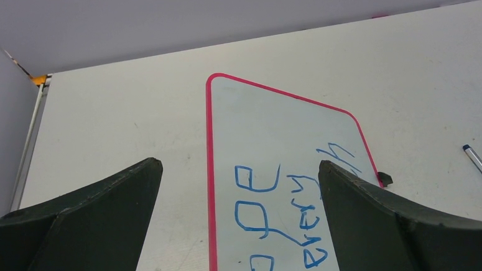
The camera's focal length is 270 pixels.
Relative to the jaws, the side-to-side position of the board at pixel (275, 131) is 4 cm to the right.
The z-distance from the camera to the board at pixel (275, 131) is 36 cm.
